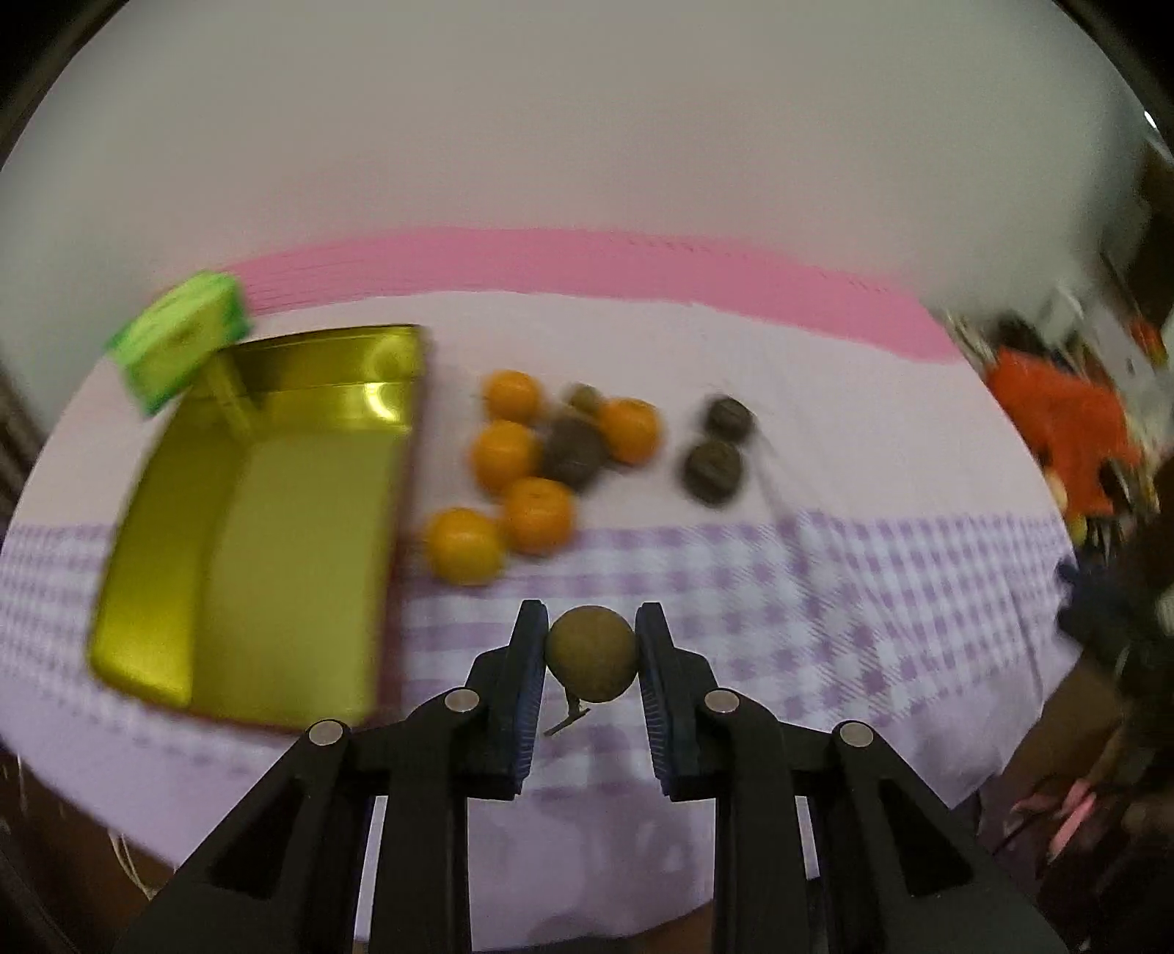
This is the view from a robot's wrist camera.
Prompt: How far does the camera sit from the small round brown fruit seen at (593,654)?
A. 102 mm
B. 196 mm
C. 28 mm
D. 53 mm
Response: A. 102 mm

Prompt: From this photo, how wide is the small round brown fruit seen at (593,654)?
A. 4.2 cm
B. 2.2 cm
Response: B. 2.2 cm

